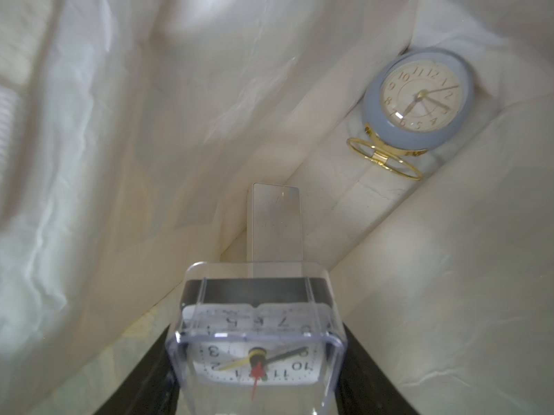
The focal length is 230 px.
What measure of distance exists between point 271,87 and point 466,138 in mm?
199

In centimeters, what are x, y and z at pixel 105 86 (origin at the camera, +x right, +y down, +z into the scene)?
(-6.1, -4.0, 7.7)

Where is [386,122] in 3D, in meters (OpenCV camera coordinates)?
(0.101, -0.074, 0.225)

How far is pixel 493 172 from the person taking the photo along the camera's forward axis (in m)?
0.202

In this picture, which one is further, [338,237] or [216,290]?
[338,237]

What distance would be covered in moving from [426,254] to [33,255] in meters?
0.248

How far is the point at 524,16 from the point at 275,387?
244mm

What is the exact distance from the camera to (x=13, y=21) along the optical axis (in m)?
0.056

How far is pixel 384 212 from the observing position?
0.877ft

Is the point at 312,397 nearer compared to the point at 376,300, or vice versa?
the point at 312,397

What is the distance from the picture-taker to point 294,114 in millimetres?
235

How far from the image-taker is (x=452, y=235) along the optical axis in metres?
0.199

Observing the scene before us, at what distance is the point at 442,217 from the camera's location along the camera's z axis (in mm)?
212

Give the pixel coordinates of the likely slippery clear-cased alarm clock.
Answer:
(256, 359)

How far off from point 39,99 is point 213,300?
0.079 m

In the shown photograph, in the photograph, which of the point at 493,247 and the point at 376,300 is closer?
the point at 493,247

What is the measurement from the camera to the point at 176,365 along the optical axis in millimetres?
69

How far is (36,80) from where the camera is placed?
6.3 centimetres
